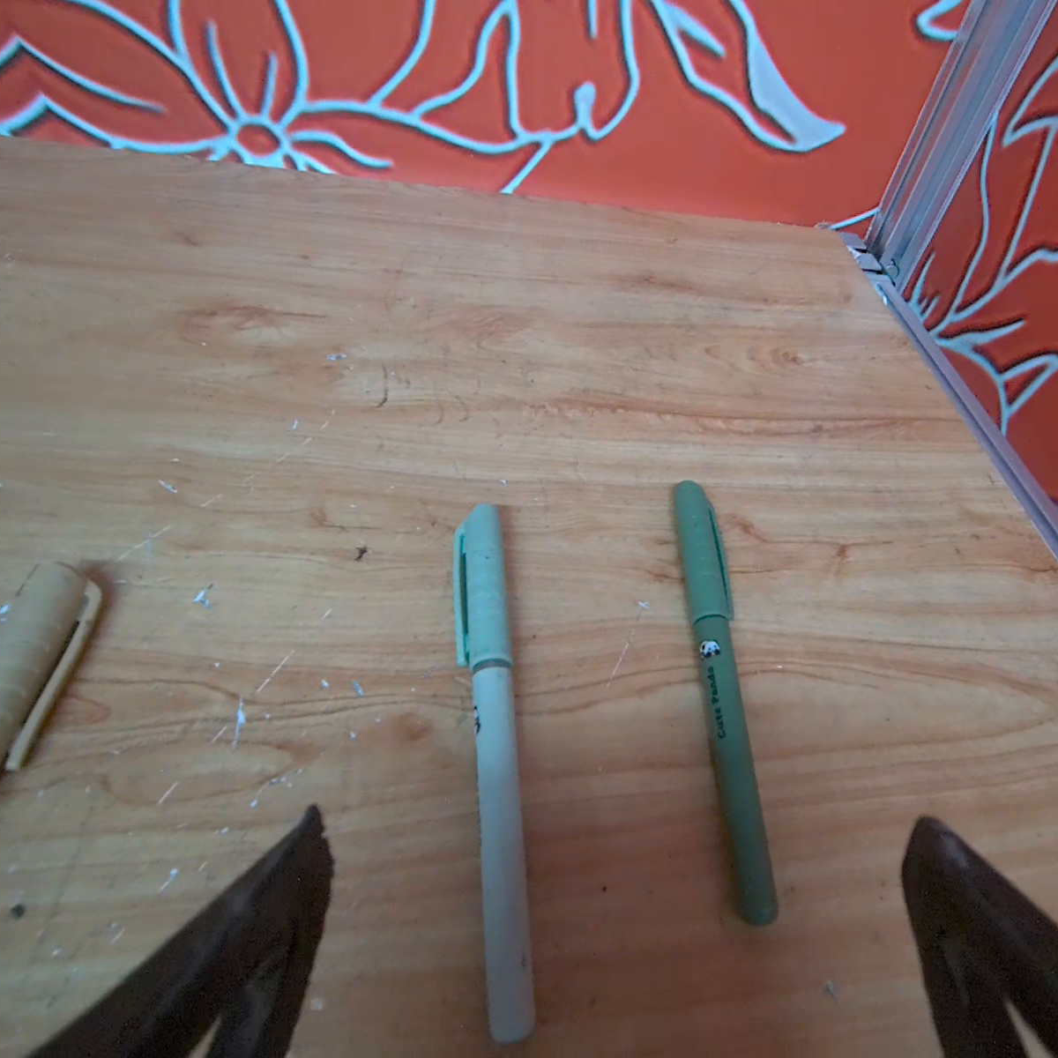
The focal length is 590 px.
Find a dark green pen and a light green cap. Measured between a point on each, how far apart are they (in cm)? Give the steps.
Dark green pen: pixel (734, 760), depth ≈ 17.2 cm
Light green cap: pixel (479, 588), depth ≈ 19.1 cm
Difference across the image ≈ 9.0 cm
Depth difference = 19.1 - 17.2 = 1.9 cm
Total distance = sqrt(difference across the image^2 + depth difference^2) = sqrt(9.0^2 + 1.9^2) = 9.2 cm
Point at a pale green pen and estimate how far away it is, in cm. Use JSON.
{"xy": [501, 826], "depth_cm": 15.1}
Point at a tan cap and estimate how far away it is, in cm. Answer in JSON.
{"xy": [38, 641], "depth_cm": 16.8}
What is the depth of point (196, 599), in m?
0.185
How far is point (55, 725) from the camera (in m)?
0.158
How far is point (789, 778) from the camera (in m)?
0.179
